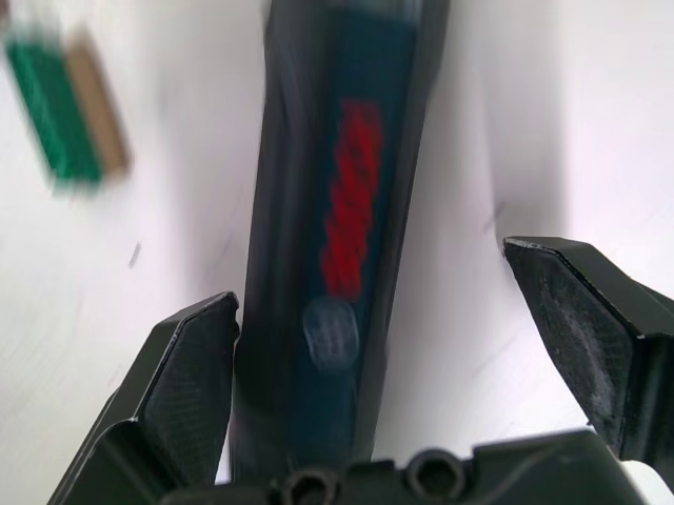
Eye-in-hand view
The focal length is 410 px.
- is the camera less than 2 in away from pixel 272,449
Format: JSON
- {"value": false}
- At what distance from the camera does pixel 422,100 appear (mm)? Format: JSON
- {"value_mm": 85}
